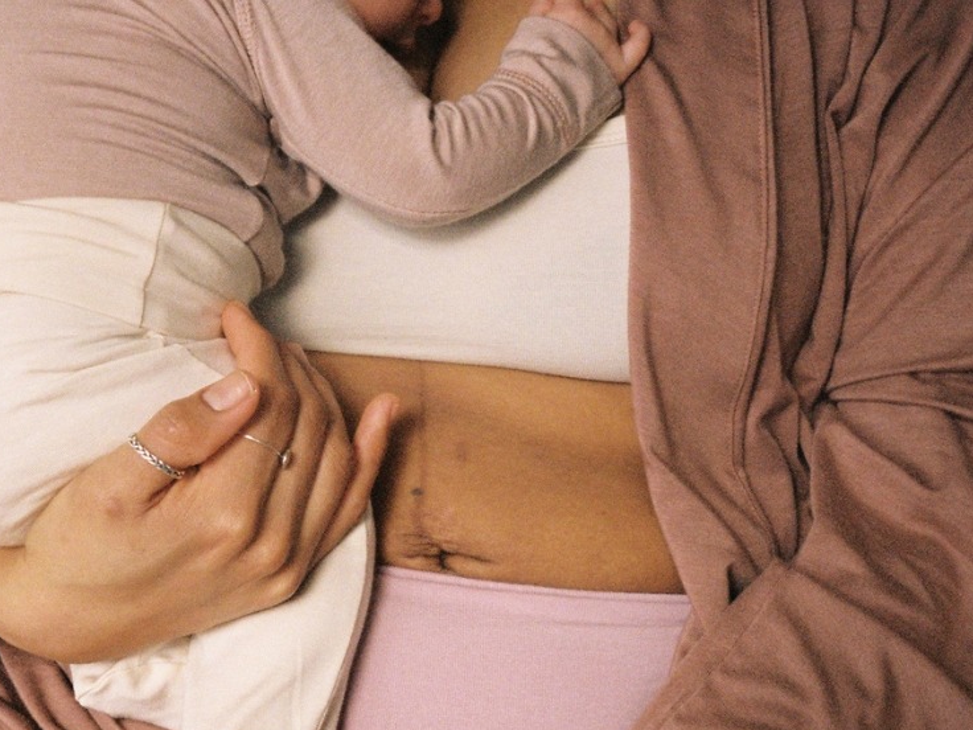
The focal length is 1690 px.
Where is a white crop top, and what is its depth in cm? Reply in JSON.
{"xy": [475, 275], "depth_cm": 58.3}
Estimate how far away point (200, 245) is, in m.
0.520
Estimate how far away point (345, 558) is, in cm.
52.6
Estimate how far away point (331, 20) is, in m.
0.527
